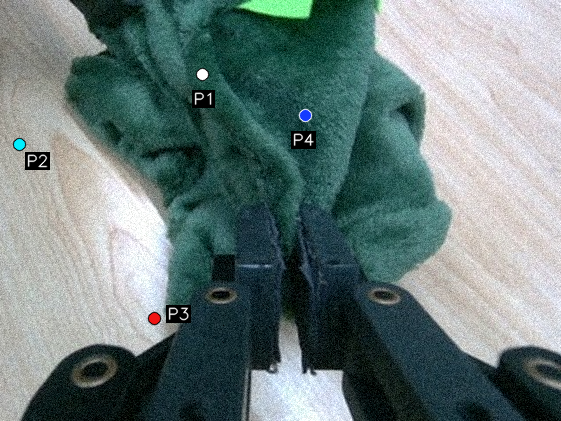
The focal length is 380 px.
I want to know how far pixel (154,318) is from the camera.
5.5 inches
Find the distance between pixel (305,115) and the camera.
4.5 inches
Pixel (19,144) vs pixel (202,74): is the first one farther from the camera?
Yes
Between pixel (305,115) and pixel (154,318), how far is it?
3.6 inches
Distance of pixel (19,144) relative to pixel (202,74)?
4.1 inches
